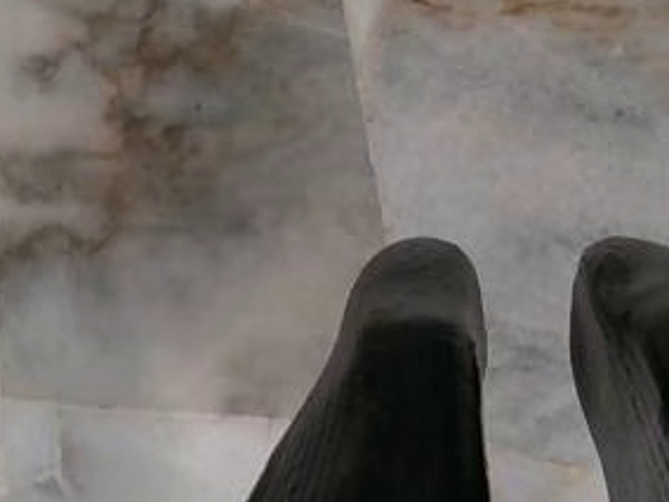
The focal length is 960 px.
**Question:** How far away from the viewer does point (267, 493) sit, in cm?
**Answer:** About 6.8 cm from the camera.

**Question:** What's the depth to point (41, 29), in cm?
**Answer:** Roughly 85.6 cm.

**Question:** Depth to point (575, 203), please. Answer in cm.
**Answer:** It's 72.7 cm away.

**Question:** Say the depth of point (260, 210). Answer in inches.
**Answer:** Maybe 30.3 in.

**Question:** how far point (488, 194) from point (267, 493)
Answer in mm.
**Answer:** I'd say 688 mm.

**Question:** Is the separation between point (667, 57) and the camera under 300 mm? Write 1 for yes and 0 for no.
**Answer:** 0

